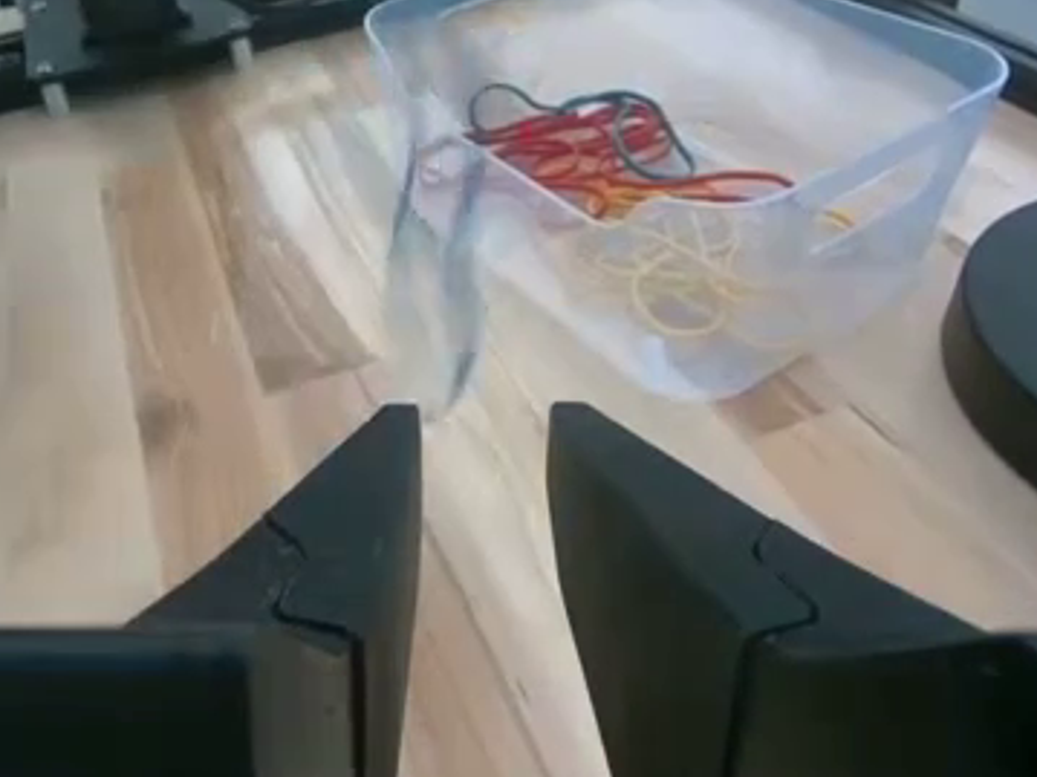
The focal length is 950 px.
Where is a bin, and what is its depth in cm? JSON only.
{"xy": [683, 125], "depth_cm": 43.9}
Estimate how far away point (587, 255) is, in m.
0.306
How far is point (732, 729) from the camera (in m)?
0.062
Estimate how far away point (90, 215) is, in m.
0.431
